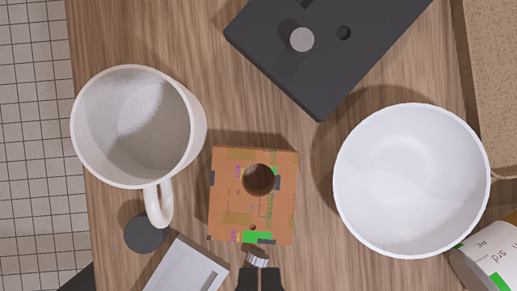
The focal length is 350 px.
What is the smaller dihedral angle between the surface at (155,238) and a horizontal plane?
Approximately 0°
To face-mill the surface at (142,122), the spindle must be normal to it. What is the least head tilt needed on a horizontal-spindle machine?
Approximately 90°
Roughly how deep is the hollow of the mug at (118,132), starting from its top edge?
Approximately 6.8 centimeters
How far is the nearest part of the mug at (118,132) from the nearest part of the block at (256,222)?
Approximately 0.9 centimeters
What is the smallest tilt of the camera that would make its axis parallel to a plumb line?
Approximately 3°
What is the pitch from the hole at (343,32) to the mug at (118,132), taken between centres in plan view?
Approximately 16.9 centimeters
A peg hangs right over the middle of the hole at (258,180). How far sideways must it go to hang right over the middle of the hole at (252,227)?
Approximately 3.8 centimeters
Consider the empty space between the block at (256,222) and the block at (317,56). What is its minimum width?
Approximately 3.0 centimeters
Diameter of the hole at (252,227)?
Approximately 0.5 centimeters
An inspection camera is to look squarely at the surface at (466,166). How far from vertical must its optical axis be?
Approximately 53°
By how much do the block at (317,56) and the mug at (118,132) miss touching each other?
Approximately 5.2 centimeters
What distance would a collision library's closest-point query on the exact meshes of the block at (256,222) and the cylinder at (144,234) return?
Approximately 3.7 centimeters
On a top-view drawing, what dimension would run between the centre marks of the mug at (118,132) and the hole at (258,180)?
Approximately 9.5 centimeters
